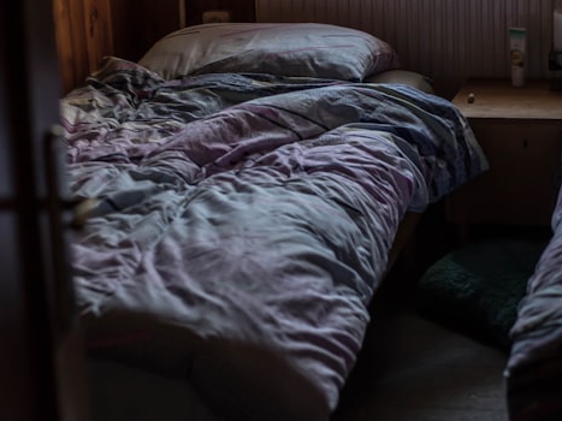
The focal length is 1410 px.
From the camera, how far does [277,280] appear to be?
2.47 metres

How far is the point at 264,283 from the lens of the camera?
2456mm

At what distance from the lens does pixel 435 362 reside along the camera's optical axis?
3217mm

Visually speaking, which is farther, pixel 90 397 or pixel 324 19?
pixel 324 19

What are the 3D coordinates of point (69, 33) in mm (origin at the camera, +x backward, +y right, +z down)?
(-3985, -595, -499)

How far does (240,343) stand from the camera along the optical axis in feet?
7.40

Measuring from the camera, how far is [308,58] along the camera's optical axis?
3.85 m

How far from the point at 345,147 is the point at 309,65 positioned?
61cm

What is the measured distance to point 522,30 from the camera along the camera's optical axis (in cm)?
403

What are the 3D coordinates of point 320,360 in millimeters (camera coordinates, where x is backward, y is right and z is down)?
(-2312, 65, 245)

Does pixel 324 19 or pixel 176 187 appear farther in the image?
pixel 324 19

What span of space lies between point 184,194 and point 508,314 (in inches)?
32.0

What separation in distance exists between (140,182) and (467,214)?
3.79 feet

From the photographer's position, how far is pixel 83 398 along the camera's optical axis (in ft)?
5.11

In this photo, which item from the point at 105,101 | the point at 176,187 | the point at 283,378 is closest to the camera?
the point at 283,378

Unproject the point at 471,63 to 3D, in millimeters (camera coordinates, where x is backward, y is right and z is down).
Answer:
(-4230, 573, -444)

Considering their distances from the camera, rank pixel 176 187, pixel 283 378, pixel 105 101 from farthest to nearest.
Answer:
1. pixel 105 101
2. pixel 176 187
3. pixel 283 378

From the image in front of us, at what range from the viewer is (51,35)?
1.46 metres

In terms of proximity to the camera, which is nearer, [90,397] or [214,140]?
[90,397]

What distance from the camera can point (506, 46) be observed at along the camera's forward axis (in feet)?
13.7

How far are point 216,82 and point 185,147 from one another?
58cm

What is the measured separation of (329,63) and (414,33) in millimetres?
521

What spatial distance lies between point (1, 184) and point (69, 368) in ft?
0.80
